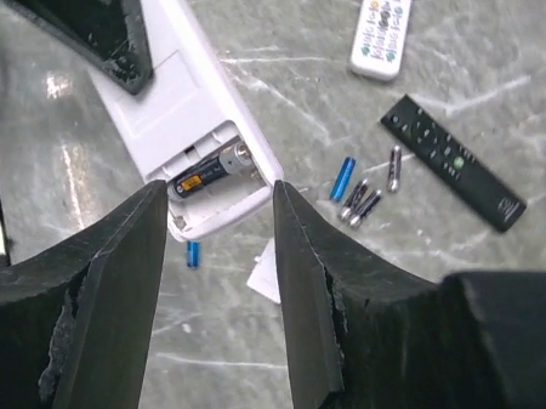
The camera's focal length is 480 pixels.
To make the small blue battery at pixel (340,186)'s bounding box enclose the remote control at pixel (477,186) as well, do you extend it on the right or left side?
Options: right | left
right

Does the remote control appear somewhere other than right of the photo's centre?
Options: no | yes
no

